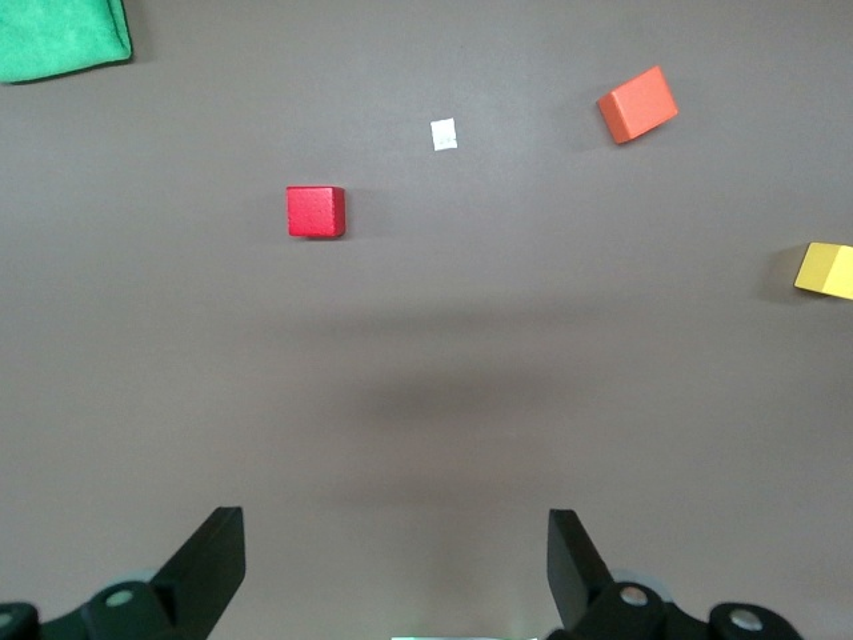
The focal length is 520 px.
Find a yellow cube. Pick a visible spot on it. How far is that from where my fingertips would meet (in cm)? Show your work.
Where the fingertips would meet: at (398, 521), depth: about 16.4 cm
Yellow cube: at (828, 263), depth: about 51.9 cm
Forward = object depth - fingertip depth = 51.9 - 16.4 = 35.5 cm
Right of the fingertips: about 41.4 cm
Down from the fingertips: about -12.6 cm
Straight-line distance = sqrt(forward^2 + right^2 + down^2) = sqrt(35.5^2 + 41.4^2 + (-12.6)^2) = 56.0 cm
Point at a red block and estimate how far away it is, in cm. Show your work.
Position in the image: (315, 207)
Edge pixels: (287, 211), (344, 211)
Size in pixels = 344 - 287 = 57 px
Physical size: about 5.8 cm
Distance from the camera = focal length * physical size / size in pixels = 520 * 5.8 / 57 = 52.9 cm
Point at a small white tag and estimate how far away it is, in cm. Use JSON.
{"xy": [443, 127], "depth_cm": 54.3}
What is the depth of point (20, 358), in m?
0.625
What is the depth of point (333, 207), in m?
0.523
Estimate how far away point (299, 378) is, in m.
0.615
